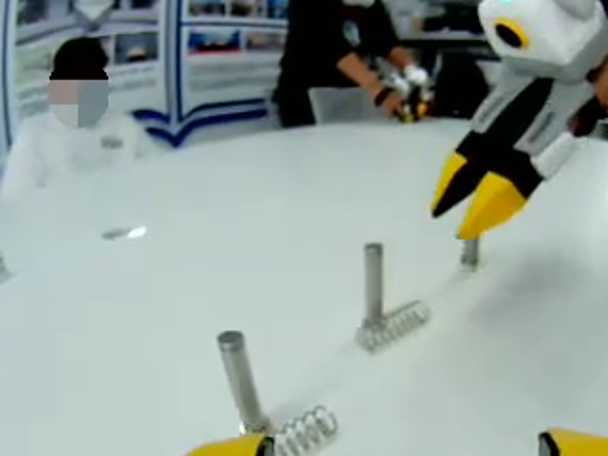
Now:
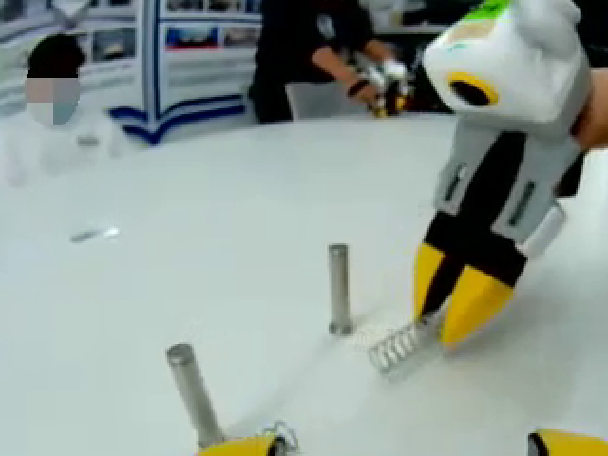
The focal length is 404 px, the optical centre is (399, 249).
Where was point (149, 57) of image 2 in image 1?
[171, 60]
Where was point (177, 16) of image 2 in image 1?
[199, 20]
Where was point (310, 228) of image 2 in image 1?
[339, 229]
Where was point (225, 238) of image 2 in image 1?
[256, 239]
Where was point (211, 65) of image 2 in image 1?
[233, 69]
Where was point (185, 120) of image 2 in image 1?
[207, 123]
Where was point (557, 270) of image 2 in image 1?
[577, 274]
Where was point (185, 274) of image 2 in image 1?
[218, 273]
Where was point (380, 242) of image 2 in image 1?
[408, 244]
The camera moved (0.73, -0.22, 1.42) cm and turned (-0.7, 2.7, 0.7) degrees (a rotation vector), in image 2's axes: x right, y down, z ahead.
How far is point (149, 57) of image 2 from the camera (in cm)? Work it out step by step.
In image 1: (171, 60)
Lens distortion: too large to triangulate
Depth by eye ≈ 174.0 cm
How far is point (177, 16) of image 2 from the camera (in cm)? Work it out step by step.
In image 1: (199, 20)
Lens distortion: too large to triangulate
Depth by eye ≈ 177.7 cm
